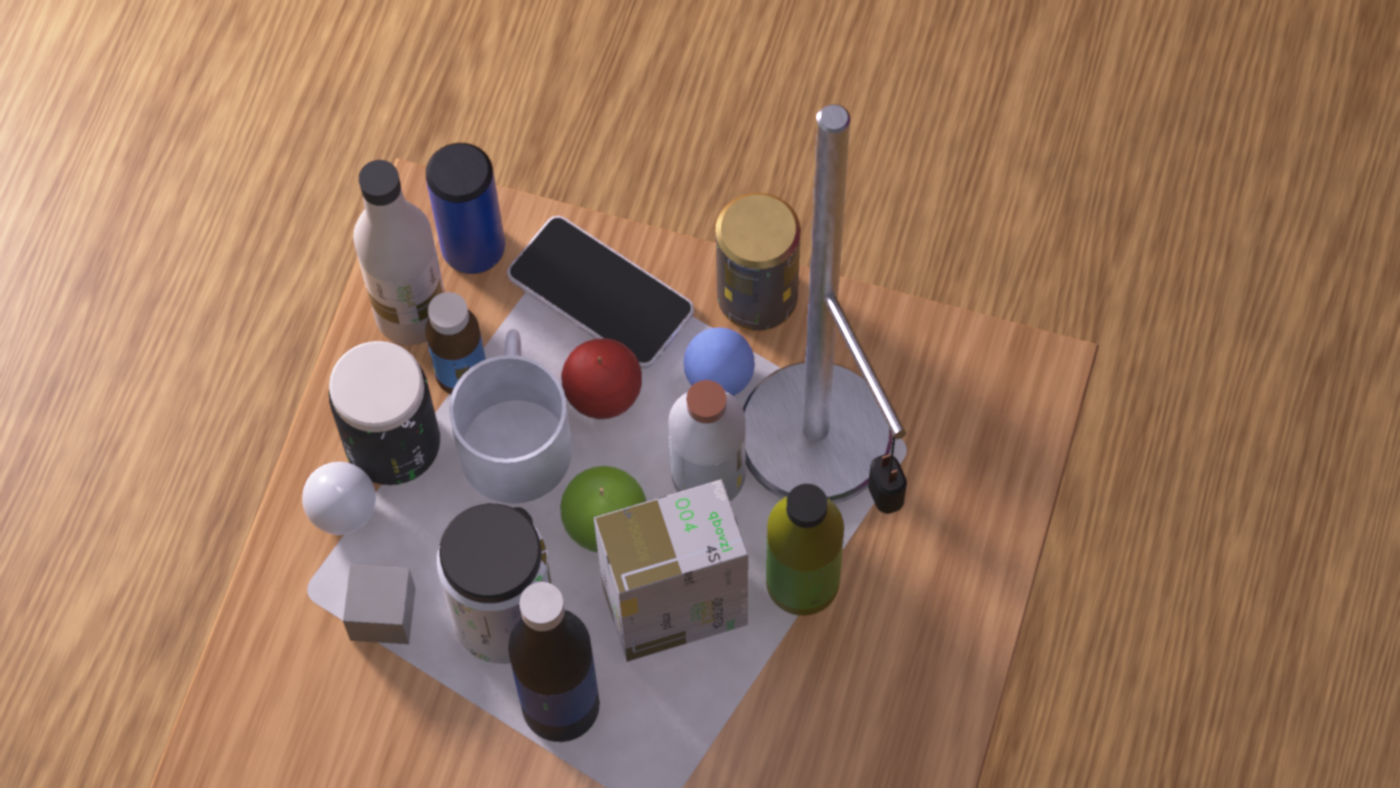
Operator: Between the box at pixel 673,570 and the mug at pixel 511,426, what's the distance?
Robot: Measured in 3D, the distance from the box at pixel 673,570 to the mug at pixel 511,426 is 0.27 m.
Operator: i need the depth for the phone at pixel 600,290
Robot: The scene depth at the phone at pixel 600,290 is 2.34 m.
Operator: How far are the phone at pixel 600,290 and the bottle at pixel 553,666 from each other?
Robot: The bottle at pixel 553,666 lies at a distance from the phone at pixel 600,290 of about 0.40 m.
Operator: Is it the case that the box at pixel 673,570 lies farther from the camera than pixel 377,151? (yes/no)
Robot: no
